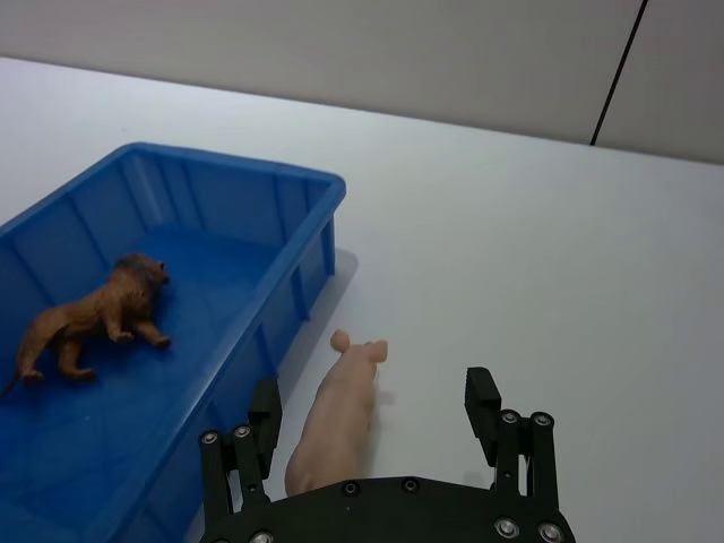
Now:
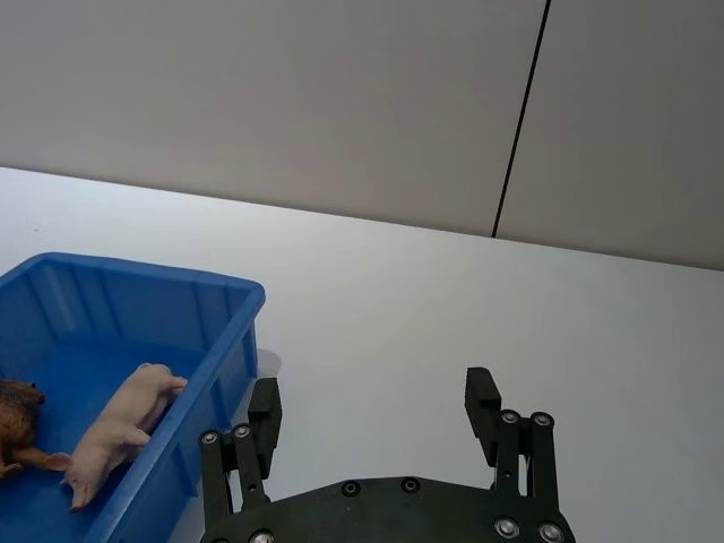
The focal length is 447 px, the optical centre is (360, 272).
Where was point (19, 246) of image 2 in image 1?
[110, 144]
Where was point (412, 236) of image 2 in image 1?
[499, 142]
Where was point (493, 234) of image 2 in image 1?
[592, 141]
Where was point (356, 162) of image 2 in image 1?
[443, 56]
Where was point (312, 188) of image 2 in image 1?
[393, 88]
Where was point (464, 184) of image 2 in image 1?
[565, 82]
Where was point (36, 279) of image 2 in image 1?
[127, 170]
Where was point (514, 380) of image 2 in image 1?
[606, 294]
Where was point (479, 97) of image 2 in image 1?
out of view
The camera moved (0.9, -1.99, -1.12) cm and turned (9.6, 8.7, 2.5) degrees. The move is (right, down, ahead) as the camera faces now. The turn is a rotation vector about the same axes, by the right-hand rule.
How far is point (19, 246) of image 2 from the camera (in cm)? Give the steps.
Same point in image 1: (110, 144)
Lens distortion: small
With the camera's turn undone = (110, 144) rotated by (-9.6, -8.7, -2.5) degrees = (18, 226)
Disparity in y = 226 − 246 = -20 px
Pixels from centre = 226 − 272 = -46 px
Depth = (focal length × move down − pixels from centre × move ahead) / disparity = (447 × (-1.99) − (-46) × (-1.12)) / (-20) = (-889.53 − 51.52) / (-20) = -941.05 / (-20) = 47.1 cm
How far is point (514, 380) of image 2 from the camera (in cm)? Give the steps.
Same point in image 1: (606, 294)
Lens distortion: small
With the camera's turn undone = (606, 294) rotated by (-9.6, -8.7, -2.5) degrees = (530, 357)
Disparity in y = 357 − 380 = -23 px
Pixels from centre = 357 − 272 = 85 px
Depth = (focal length × move down − pixels from centre × move ahead) / disparity = (447 × (-1.99) − 85 × (-1.12)) / (-23) = (-889.53 − (-95.2)) / (-23) = -794.33 / (-23) = 34.5 cm
